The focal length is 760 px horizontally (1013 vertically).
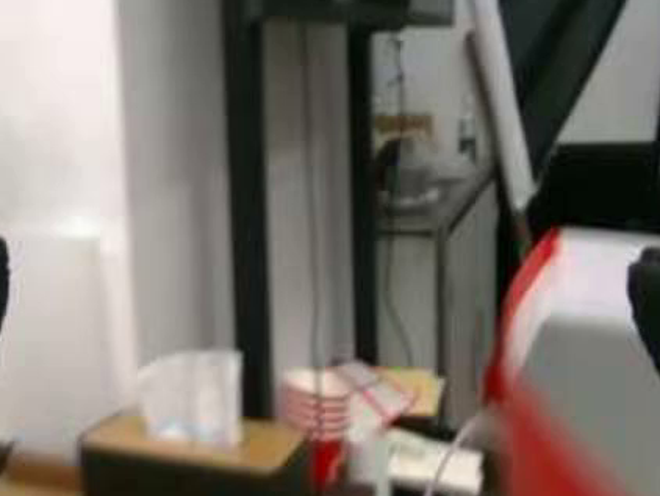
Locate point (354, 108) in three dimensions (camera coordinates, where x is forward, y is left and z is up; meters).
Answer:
(1.432, -0.041, 0.196)

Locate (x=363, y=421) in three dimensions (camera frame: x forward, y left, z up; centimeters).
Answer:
(126.9, -5.1, -21.4)

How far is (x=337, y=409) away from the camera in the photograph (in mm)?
1280

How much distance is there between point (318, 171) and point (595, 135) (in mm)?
1584

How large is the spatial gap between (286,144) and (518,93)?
0.366m

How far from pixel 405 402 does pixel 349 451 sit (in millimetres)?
177

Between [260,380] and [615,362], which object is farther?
[260,380]

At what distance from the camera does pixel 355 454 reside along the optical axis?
47.34 inches

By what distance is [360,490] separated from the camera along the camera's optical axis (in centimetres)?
119.1

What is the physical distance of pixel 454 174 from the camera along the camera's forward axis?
223.8 centimetres

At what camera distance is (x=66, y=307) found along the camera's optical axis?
0.845 meters

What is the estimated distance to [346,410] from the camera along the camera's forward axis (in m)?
1.285

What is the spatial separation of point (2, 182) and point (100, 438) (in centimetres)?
29.8

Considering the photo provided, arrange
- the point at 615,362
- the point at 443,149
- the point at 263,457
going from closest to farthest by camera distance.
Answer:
the point at 615,362
the point at 263,457
the point at 443,149

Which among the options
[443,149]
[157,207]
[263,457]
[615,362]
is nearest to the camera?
[615,362]

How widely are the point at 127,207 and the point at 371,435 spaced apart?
1.797ft

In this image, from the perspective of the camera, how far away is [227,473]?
2.403ft

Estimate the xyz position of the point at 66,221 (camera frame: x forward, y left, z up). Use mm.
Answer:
(884, 318, 24)

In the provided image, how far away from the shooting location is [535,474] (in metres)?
0.239

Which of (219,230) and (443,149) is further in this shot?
(443,149)

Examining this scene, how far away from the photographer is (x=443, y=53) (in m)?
2.478

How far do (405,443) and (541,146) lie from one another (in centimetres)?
42.0

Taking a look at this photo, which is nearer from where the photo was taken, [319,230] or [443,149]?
[319,230]
